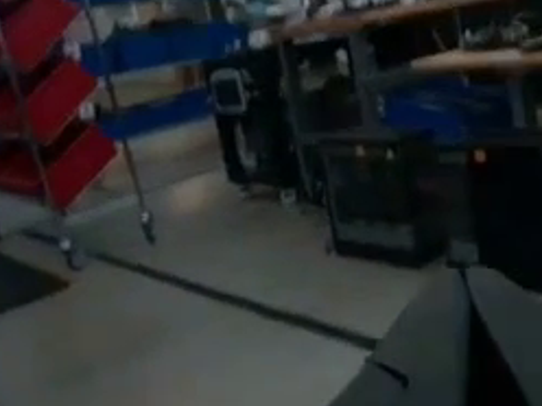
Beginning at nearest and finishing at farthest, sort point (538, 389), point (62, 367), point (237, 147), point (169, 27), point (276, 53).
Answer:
1. point (538, 389)
2. point (62, 367)
3. point (276, 53)
4. point (237, 147)
5. point (169, 27)

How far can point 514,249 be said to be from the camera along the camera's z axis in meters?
2.36

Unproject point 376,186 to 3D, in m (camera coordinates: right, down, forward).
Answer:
(0.431, -0.067, 2.827)

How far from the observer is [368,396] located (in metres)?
0.07

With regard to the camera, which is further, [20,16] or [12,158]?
[12,158]

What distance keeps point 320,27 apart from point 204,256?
122.2 centimetres

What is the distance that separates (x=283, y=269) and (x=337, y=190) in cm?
40.8

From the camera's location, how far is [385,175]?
9.056ft

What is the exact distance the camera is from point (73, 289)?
3419 mm

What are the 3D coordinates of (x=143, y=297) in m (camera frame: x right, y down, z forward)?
(-0.517, 0.393, 3.089)

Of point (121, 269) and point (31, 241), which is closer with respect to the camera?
point (121, 269)

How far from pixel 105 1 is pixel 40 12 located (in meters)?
1.22

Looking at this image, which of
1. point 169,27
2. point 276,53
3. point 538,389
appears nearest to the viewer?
point 538,389

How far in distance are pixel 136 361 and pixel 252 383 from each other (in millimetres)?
516

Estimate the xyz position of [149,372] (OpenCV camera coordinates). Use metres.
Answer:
(-0.382, 0.549, 2.412)

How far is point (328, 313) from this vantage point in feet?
8.31

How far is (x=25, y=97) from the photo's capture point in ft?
11.90

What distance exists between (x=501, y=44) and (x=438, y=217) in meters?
0.78

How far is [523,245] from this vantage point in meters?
2.34

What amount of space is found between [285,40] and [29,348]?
188.0 cm

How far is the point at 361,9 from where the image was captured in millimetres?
3491

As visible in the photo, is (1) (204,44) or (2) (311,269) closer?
(2) (311,269)

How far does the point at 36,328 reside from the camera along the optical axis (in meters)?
3.03
